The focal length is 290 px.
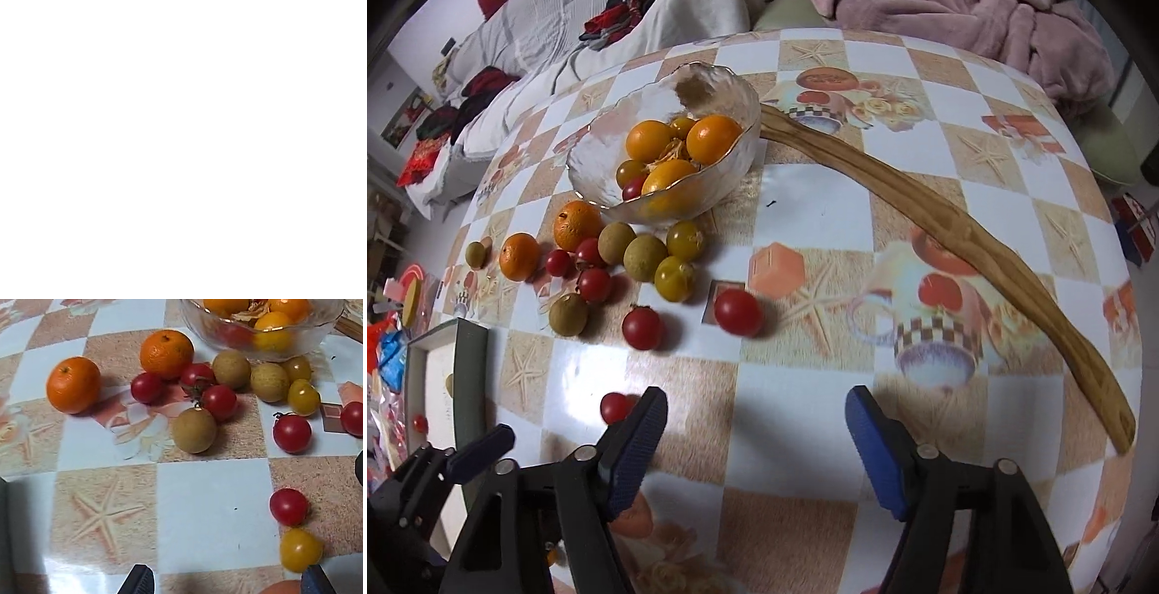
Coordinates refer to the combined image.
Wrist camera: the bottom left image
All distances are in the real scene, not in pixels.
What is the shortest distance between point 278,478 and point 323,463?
3.2 centimetres

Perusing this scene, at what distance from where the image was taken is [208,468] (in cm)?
17.0

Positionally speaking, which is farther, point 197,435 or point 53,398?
point 53,398

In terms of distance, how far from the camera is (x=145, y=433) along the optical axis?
185 mm

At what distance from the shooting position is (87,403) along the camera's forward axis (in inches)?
7.31

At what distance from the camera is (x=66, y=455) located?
181 millimetres

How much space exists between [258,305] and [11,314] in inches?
11.04

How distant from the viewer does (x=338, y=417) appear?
0.605 ft

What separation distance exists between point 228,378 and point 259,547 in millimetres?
106

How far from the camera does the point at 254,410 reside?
0.189 m

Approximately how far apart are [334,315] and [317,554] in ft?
0.560

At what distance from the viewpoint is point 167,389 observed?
0.202 m

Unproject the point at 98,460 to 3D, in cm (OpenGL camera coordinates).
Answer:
(-5.2, -0.7, -17.8)

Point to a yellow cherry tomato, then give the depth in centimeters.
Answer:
(300, 550), 12.6 centimeters

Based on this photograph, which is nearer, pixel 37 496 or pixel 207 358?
pixel 37 496

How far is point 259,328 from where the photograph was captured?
0.624 feet

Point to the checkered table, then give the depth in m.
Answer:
(206,502), 0.160 m

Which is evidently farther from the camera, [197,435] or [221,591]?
[197,435]

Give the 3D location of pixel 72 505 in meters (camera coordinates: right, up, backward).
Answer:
(-0.067, -0.033, -0.165)

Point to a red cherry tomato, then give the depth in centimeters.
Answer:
(288, 506), 14.0 centimeters
